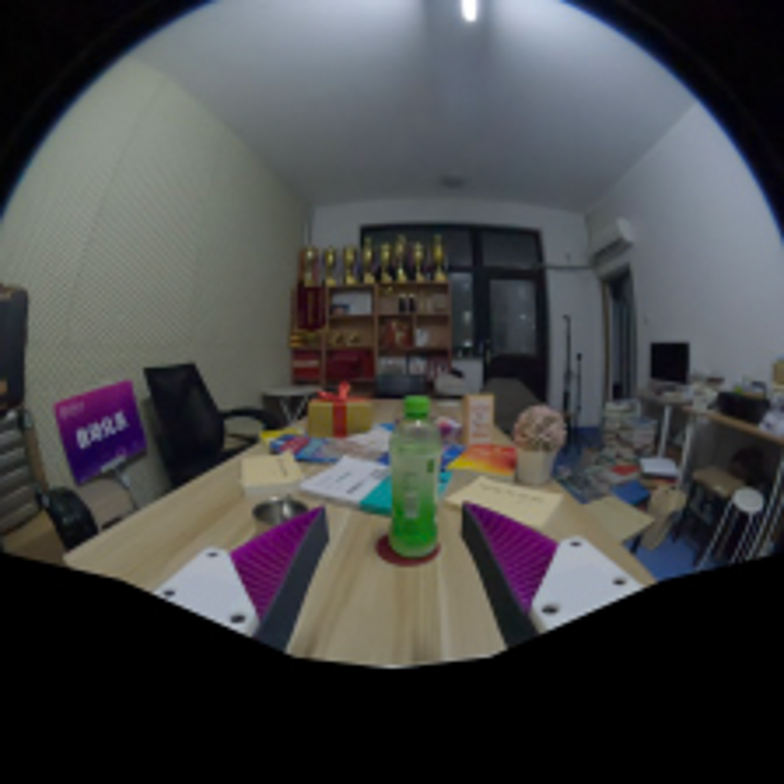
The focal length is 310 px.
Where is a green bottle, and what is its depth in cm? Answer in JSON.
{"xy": [414, 446], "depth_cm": 32.8}
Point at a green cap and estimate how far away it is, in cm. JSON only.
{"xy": [418, 407], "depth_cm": 34.3}
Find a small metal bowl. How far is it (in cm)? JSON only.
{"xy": [274, 509], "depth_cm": 38.5}
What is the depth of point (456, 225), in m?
3.15
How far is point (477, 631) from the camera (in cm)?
22.0
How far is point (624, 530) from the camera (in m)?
0.69
